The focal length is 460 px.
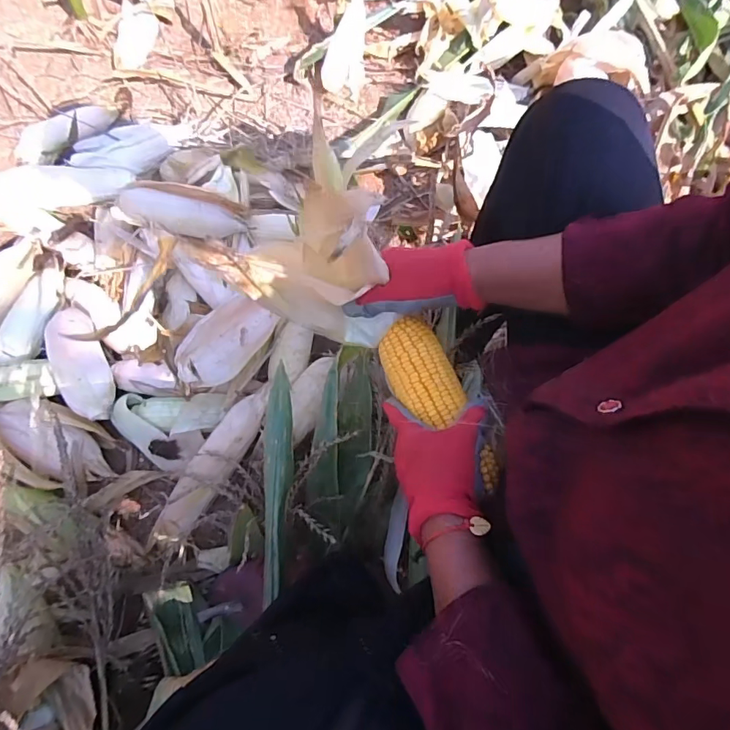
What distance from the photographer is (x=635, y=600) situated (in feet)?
0.64

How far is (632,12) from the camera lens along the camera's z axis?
1006 mm

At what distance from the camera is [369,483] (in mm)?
632

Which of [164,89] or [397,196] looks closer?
[397,196]

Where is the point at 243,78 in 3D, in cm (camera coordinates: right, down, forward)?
(-29.0, -68.2, 109.2)

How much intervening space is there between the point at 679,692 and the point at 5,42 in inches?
65.36

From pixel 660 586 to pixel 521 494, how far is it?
0.372 ft

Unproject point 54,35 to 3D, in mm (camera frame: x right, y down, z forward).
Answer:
(-780, -828, 1152)

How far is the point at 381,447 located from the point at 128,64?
1.13 metres

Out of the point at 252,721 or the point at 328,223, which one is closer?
the point at 252,721

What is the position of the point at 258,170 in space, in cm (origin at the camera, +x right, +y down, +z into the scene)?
(-20.3, -37.1, 87.3)

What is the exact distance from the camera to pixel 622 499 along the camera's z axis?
22.4cm

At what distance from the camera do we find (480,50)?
1038mm

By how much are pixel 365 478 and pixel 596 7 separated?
3.884 feet

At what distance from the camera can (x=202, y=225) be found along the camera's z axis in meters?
0.74

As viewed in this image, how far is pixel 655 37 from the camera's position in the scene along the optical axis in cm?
99.8

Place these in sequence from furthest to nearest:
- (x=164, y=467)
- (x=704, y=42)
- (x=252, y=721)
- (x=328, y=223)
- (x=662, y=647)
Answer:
(x=704, y=42), (x=164, y=467), (x=328, y=223), (x=252, y=721), (x=662, y=647)

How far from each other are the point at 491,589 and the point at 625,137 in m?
0.39

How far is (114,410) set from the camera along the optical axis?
0.69m

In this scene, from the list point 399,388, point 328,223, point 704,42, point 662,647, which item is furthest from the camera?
point 704,42

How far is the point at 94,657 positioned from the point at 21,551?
14.6 centimetres

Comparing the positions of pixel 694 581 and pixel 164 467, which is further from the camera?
pixel 164 467

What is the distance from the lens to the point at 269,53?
1.15m
